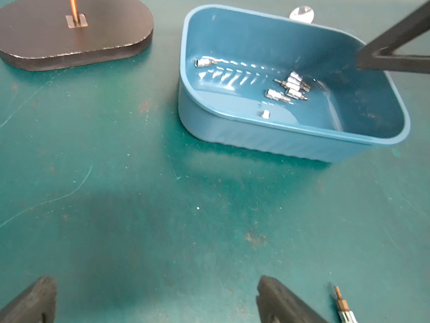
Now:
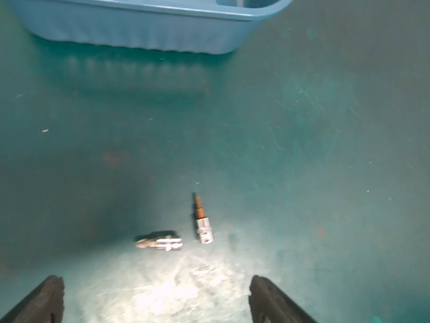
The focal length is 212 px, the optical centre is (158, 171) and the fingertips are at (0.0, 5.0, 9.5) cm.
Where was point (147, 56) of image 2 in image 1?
[271, 158]
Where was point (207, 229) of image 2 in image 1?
out of view
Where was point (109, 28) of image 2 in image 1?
[257, 139]
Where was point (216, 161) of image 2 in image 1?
[343, 254]
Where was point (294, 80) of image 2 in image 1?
[394, 188]
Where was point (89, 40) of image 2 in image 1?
[234, 144]
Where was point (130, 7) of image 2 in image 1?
[287, 129]
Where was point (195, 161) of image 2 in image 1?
[325, 252]
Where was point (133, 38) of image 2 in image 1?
[269, 146]
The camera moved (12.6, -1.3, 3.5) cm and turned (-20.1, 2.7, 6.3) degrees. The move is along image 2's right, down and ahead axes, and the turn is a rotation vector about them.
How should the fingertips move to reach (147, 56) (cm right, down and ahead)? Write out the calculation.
In image 1: (271, 158)
Lens distortion: small
Corrected for the turn = (271, 158) rotated by (20.1, -2.7, -6.3) degrees = (262, 66)
Disparity in x = 262 - 147 = 115 px
Pixels from centre = 262 - 158 = 104 px
Depth = (focal length × move right - pixels from centre × move ahead) / disparity = (212 × 12.6 - 104 × 3.5) / 115 = (2671.2 - 364) / 115 = 2307.2 / 115 = 20.1 cm
Right of the camera ≈ -1.0 cm
Down from the camera ≈ -10.2 cm
From the fingertips = (right, down, depth) - fingertips = (-1.0, -10.2, 20.1) - (0.0, 5.0, 9.5) = (-1.0, -15.2, 10.6) cm
If I closed now, would that point be between the fingertips? no
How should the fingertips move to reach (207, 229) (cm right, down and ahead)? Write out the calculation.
In image 1: out of view, so can't triangulate
Depth ≈ 18.2 cm
Right of the camera ≈ 4.3 cm
Down from the camera ≈ 4.7 cm
From the fingertips = (right, down, depth) - fingertips = (4.3, 4.7, 18.2) - (0.0, 5.0, 9.5) = (4.3, -0.3, 8.7) cm
If I closed now, would that point be between the fingertips? no
